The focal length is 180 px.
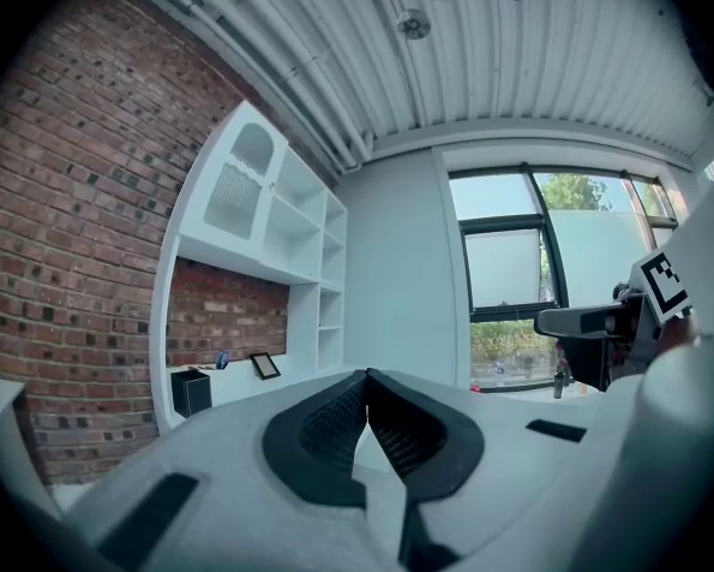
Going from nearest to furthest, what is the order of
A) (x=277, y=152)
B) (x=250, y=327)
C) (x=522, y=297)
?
(x=277, y=152), (x=250, y=327), (x=522, y=297)

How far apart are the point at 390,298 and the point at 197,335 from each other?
121.8 centimetres

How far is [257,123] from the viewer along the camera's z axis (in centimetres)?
55.7

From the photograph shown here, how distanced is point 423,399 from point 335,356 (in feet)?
3.887

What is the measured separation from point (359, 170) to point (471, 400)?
2163 mm

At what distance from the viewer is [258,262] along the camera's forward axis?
63.9 centimetres

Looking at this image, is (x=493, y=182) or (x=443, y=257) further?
(x=493, y=182)

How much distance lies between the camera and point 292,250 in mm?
1091

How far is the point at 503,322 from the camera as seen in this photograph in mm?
1298

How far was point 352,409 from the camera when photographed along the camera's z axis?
0.088 m

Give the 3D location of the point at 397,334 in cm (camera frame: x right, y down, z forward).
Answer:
(30.1, 36.2, 130.8)

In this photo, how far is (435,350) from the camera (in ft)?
3.906

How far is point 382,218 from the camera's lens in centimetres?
154.8

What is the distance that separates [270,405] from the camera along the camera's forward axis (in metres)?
0.068

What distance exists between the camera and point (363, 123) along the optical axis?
1.450 m

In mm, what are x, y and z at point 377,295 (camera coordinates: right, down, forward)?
(161, 72, 1427)

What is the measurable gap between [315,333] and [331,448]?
3.028 feet

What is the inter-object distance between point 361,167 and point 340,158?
0.329 metres

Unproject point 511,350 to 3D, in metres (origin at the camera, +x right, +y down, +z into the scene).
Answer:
(1.316, 0.559, 1.229)

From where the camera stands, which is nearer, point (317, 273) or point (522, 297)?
point (317, 273)

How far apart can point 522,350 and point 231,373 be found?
6.714ft

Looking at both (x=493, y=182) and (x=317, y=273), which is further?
(x=493, y=182)

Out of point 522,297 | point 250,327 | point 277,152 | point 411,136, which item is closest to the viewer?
point 277,152
